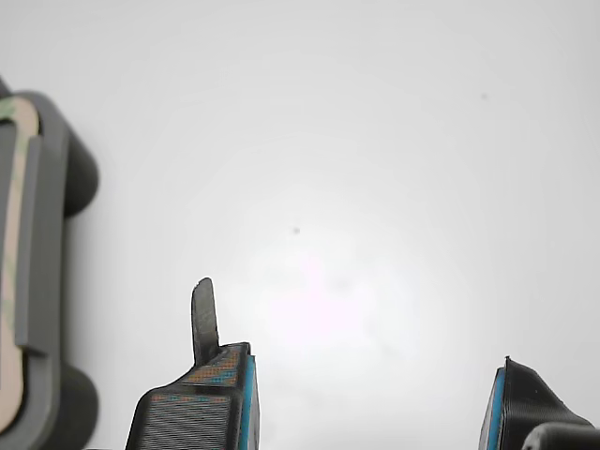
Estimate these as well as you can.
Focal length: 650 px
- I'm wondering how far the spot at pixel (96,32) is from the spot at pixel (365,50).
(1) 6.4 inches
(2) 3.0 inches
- (1)
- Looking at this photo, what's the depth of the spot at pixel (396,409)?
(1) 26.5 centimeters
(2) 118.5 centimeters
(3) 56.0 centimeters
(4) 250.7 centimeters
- (1)
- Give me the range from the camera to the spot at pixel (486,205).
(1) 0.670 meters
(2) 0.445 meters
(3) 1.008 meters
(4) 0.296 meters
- (4)
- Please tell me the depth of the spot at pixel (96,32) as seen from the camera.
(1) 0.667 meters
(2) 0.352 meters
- (2)
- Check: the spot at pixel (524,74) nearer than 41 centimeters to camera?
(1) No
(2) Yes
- (2)
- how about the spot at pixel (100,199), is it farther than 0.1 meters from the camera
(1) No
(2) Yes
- (2)
